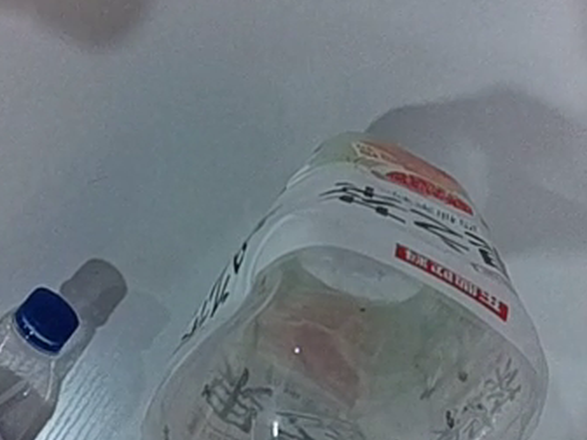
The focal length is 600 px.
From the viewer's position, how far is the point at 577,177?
1.105 ft

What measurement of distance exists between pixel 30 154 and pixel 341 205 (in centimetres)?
23.9

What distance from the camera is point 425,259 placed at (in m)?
0.144

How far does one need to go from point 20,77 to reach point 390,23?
0.732 feet

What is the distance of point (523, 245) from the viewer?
332 millimetres

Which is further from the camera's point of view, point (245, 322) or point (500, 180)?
point (500, 180)

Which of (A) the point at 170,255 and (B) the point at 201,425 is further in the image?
(A) the point at 170,255

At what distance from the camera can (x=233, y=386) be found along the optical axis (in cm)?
12.0

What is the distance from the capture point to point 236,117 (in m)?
0.331

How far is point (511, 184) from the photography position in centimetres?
33.5

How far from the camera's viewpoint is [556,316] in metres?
0.330

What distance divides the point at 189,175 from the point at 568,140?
0.227 metres

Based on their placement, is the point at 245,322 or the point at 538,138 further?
the point at 538,138

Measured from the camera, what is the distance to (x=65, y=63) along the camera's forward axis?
1.083 feet

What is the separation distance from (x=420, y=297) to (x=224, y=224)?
0.202 meters

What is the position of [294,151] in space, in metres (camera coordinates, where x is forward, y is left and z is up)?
(0.331, 0.000, 0.038)

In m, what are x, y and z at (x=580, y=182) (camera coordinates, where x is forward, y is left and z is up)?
(0.337, -0.175, 0.025)

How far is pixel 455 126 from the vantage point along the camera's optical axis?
336 millimetres

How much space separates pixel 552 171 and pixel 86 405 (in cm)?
30.8

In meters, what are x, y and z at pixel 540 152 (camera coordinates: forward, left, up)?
(0.337, -0.148, 0.042)

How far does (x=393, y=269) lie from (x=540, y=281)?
23.1 cm
